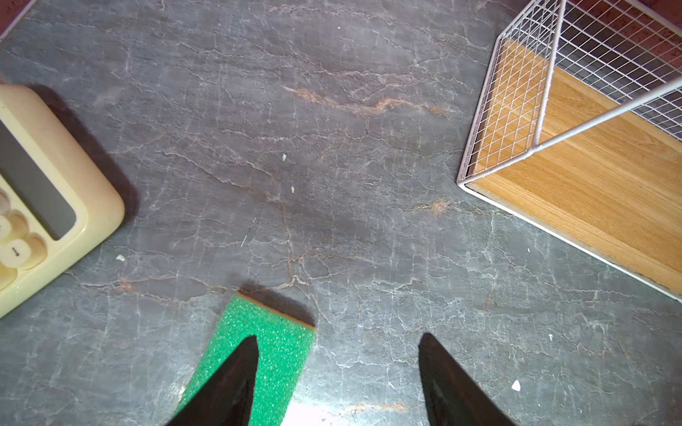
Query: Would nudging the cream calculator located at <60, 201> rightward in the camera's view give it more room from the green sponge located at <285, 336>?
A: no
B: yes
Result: A
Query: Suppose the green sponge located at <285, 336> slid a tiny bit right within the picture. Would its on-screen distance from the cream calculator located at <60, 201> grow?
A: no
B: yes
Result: B
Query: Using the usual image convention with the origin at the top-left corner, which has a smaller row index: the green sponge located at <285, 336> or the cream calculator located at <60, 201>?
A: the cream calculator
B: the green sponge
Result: A
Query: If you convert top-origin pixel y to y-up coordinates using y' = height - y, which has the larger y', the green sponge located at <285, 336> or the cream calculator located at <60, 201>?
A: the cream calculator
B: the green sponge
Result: A
